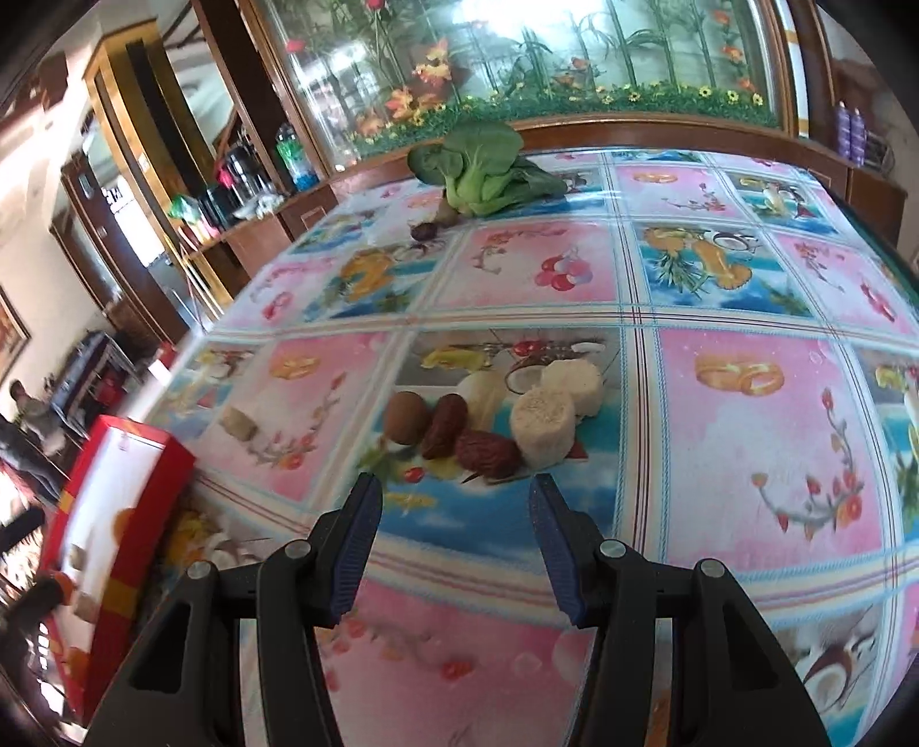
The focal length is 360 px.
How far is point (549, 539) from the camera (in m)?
0.09
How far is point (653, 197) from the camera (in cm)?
26.4
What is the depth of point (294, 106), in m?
0.90
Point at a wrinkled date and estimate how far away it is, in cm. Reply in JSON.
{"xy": [489, 455], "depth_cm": 12.9}
